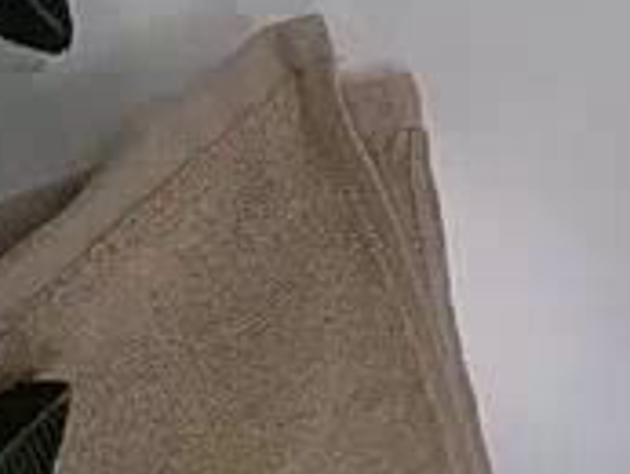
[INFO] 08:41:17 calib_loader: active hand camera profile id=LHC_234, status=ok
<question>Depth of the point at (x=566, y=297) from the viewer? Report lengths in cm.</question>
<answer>30.9 cm</answer>
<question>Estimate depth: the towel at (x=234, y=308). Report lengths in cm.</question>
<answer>23.4 cm</answer>
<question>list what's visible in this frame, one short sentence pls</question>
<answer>A folded tan towel on a plain pale surface, with parts of dark gripper fingers at the left edge.</answer>
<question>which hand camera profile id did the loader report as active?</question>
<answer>The active hand camera profile id is LHC_234.</answer>
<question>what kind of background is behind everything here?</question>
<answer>plain whitish-grey surface</answer>
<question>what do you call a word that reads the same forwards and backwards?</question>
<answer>a palindrome</answer>
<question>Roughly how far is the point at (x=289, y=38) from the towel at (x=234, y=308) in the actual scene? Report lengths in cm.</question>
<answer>7.9 cm</answer>
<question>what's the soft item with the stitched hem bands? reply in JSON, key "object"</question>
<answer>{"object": "towel"}</answer>
